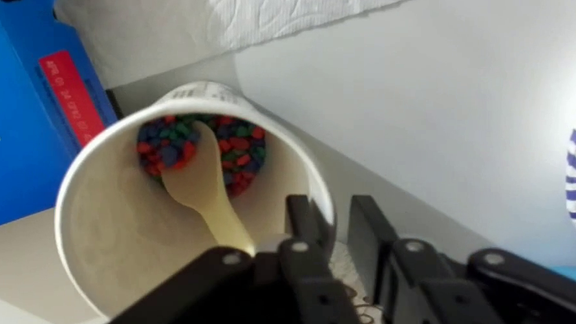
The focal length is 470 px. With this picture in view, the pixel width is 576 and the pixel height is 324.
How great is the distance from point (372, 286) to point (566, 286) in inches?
1.98

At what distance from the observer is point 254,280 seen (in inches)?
4.67

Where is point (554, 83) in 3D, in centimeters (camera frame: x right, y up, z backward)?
(14.2, 4.2, -27.1)

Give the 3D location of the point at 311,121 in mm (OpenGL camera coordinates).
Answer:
(13, 22, -261)

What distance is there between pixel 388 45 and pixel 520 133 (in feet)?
0.31

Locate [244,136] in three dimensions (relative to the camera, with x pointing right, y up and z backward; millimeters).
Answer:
(-22, 13, -234)

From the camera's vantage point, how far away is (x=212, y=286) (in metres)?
0.11

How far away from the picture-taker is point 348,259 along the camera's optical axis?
0.963 feet

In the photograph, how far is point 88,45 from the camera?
0.745ft

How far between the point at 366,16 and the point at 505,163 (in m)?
0.12

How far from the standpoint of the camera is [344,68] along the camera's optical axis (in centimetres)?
25.3

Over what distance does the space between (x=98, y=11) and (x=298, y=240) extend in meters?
0.16

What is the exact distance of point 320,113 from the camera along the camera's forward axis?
0.26 m

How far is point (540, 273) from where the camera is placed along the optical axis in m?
0.12

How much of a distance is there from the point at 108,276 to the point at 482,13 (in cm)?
21.8

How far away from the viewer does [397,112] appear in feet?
0.87

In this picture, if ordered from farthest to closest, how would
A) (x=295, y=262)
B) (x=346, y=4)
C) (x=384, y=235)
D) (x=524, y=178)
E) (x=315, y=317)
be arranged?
(x=524, y=178)
(x=346, y=4)
(x=384, y=235)
(x=295, y=262)
(x=315, y=317)

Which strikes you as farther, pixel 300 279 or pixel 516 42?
pixel 516 42

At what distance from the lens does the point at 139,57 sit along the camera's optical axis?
0.23 metres

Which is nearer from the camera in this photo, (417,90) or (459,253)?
(417,90)

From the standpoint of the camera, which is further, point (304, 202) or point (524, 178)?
point (524, 178)

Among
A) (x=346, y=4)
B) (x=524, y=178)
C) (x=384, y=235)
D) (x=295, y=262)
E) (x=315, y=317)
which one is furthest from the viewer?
(x=524, y=178)

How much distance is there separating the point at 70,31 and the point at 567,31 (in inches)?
9.64
